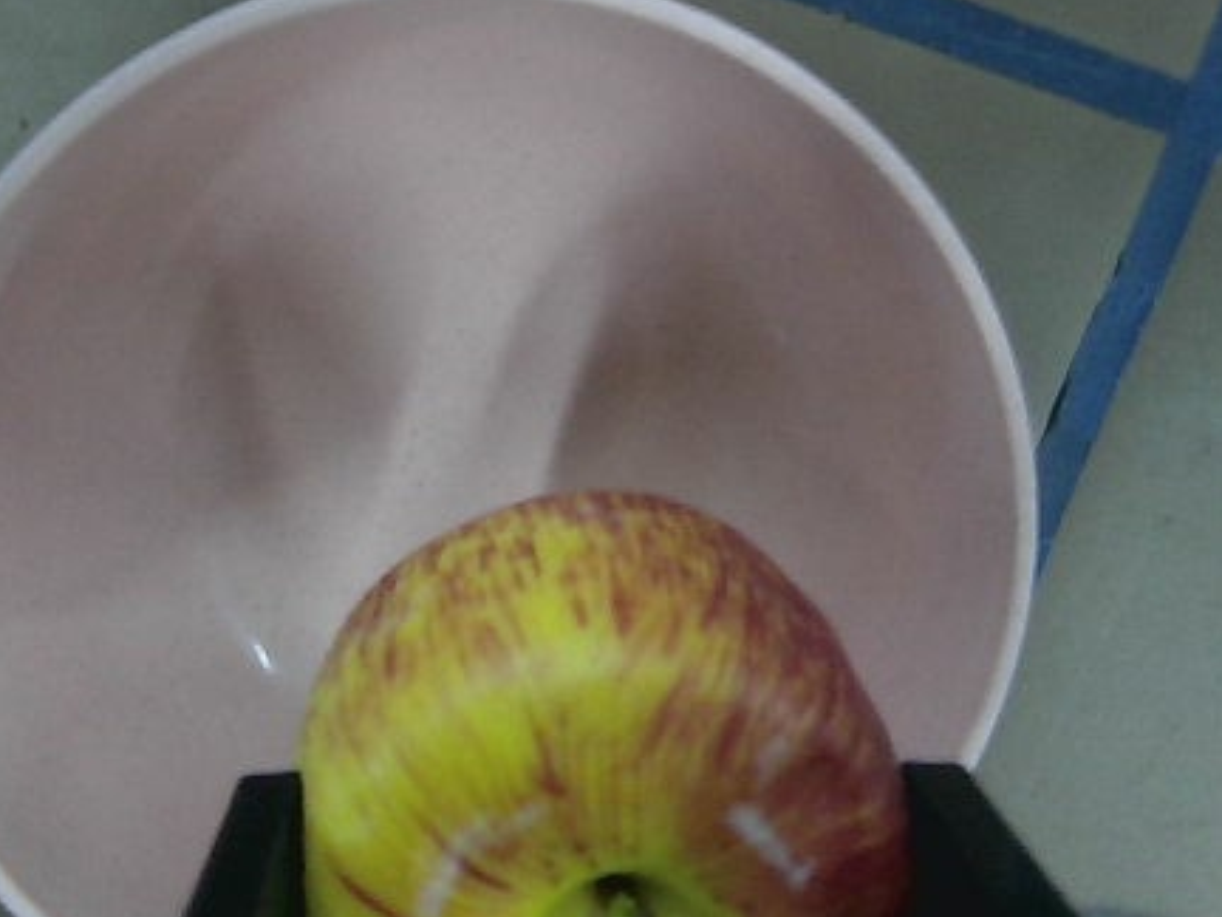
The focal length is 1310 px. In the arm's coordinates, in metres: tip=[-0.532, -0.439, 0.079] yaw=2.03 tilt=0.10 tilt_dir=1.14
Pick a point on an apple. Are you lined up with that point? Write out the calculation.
Apple: at (595, 759)
Going straight down, the gripper lands at: (595, 825)
Offset right in the picture ≈ -0.004 m
Offset up in the picture ≈ 0.023 m
Picture right, in the arm's axes = (cos(yaw), sin(yaw)) = (cos(2.03), sin(2.03)) = (-0.443, 0.896)
Picture up, in the arm's axes = (-sin(yaw), cos(yaw)) = (-0.896, -0.443)
Move = offset right × picture right + offset up × picture up = -0.004 × (-0.443, 0.896) + 0.023 × (-0.896, -0.443) = (-0.019, -0.014) m
New position = tip + move = (-0.532, -0.439) + (-0.019, -0.014) = (-0.551, -0.453) m
Distance to move = √((-0.019)² + (-0.014)²) = 0.024 m
Lined up (within 0.02 m)? 0.024 ≥ 0.02, so no
